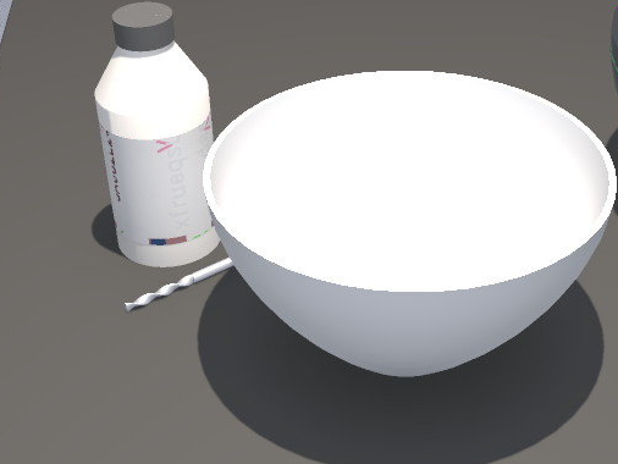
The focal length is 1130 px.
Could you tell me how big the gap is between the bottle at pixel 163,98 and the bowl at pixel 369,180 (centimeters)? Approx. 3.3 centimetres.
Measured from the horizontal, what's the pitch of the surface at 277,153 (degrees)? Approx. 69°.
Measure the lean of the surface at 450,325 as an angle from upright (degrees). Approx. 18°.
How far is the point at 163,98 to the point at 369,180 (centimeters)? Approx. 11.7 centimetres.
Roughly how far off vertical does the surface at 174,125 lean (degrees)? Approx. 0°.
